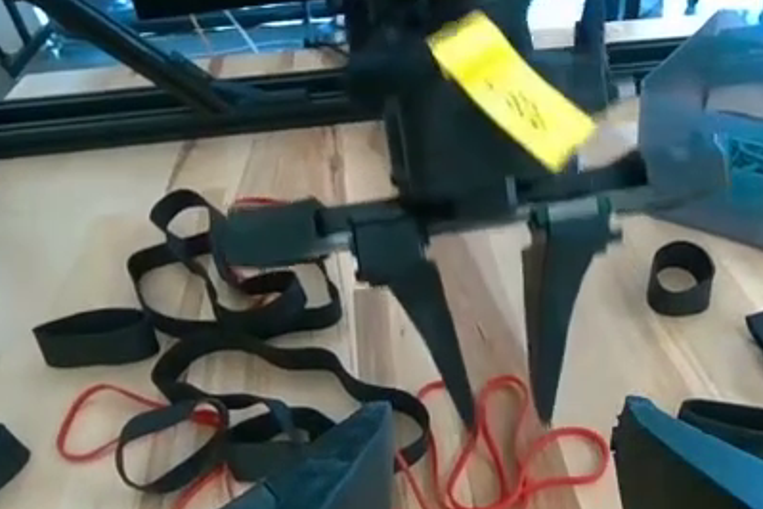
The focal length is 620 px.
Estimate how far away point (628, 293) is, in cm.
35.5
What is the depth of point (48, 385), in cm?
31.6
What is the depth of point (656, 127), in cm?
37.6
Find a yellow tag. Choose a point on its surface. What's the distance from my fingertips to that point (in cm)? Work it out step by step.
Where the fingertips would meet: pixel (513, 425), depth ≈ 10.9 cm
Yellow tag: pixel (549, 127), depth ≈ 16.7 cm
Forward = object depth - fingertip depth = 16.7 - 10.9 = 5.8 cm
Right of the fingertips ≈ 1.5 cm
Down from the fingertips ≈ -7.0 cm
Distance = √(forward² + right² + down²) = √(5.8² + 1.5² + (-7.0)²) = 9.2 cm
